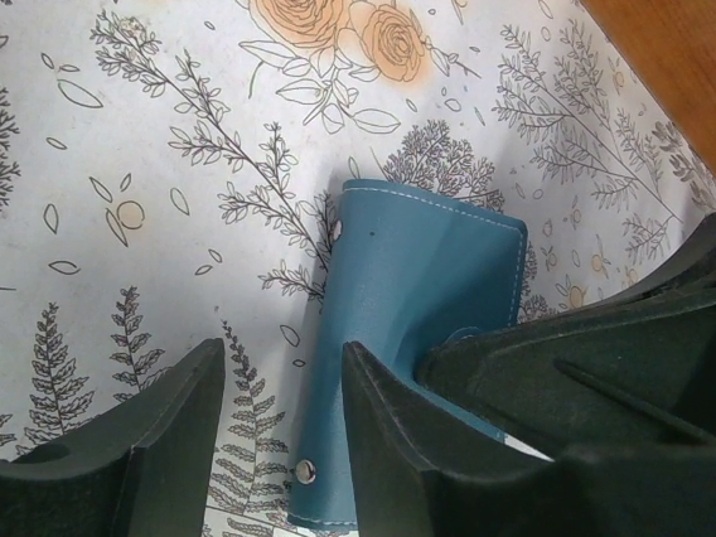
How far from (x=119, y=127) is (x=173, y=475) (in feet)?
0.30

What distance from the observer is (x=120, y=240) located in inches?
5.24

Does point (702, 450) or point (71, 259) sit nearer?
point (702, 450)

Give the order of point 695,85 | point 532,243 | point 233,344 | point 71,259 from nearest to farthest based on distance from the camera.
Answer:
1. point 71,259
2. point 233,344
3. point 532,243
4. point 695,85

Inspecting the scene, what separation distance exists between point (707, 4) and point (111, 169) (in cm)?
26.3

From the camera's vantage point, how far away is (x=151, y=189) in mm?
139

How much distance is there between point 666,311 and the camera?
0.15 metres

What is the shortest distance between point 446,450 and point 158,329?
0.09 metres

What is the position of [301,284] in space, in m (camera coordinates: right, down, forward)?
(-0.018, 0.005, 0.167)

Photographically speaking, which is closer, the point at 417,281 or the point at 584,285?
the point at 417,281

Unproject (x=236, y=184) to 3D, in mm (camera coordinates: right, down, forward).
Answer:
(-36, -24, 155)

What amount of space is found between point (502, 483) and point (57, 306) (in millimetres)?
116

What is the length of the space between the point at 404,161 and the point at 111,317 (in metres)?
0.11

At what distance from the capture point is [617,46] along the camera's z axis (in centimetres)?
29.0

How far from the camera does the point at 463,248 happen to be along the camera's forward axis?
18.0 centimetres

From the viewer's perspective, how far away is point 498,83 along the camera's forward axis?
0.23 meters

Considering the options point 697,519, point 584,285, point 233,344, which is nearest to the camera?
point 697,519

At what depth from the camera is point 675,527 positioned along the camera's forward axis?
0.03 metres

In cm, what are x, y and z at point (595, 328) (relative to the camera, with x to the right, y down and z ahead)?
(6.3, 1.6, 15.4)

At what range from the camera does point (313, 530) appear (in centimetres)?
15.0

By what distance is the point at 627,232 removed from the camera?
29.0cm

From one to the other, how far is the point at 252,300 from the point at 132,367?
1.54 inches

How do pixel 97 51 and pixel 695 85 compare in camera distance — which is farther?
pixel 695 85
